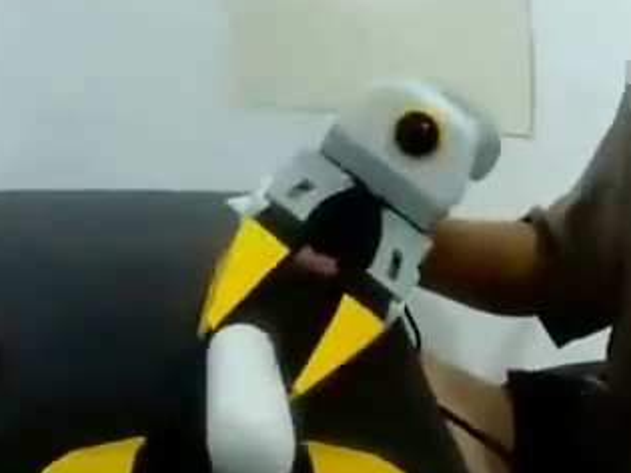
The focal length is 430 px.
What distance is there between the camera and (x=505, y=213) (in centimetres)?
76.3

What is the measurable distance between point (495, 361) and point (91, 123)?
0.931 metres

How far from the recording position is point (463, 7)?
0.660 m

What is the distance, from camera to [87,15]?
0.609 metres

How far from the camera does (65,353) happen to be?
0.171 meters

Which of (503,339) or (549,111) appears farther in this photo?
(503,339)

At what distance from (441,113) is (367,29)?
0.548 m

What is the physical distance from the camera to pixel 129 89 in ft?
2.149

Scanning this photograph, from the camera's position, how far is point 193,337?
0.205m

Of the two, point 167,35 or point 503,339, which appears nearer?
point 167,35

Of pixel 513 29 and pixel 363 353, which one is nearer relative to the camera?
pixel 363 353

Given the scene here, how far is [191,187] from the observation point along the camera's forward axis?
0.710 metres

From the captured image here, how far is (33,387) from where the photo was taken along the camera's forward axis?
0.459ft

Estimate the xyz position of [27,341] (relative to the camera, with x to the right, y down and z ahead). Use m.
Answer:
(-0.143, 0.054, 0.173)

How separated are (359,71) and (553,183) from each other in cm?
44.4

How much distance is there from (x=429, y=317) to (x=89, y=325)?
0.696 m

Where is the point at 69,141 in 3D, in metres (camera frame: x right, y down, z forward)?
(-0.441, -0.180, 0.665)

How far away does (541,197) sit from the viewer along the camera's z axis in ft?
2.491

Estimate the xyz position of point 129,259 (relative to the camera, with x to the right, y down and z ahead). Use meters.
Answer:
(-0.150, 0.018, 0.319)

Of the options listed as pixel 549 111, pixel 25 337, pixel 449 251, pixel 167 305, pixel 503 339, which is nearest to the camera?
pixel 25 337

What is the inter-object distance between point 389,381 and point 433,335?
665mm

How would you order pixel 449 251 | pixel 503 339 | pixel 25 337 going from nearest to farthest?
pixel 25 337 < pixel 449 251 < pixel 503 339

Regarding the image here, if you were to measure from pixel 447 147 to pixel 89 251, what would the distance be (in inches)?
11.79
